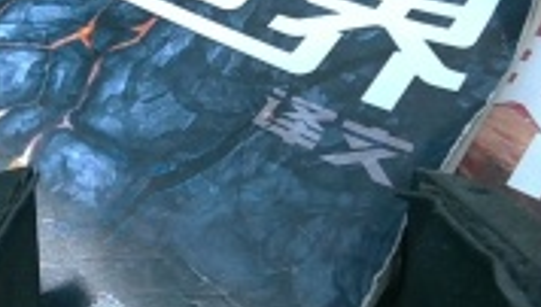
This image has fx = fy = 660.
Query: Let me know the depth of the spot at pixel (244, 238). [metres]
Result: around 0.111 m
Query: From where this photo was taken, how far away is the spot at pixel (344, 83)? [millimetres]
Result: around 132 mm
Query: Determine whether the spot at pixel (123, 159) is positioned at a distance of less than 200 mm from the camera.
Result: yes
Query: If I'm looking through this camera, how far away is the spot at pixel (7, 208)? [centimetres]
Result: around 7.9 cm
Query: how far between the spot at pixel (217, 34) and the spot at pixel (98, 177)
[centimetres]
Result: around 4.3 cm
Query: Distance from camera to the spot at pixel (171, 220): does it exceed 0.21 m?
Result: no
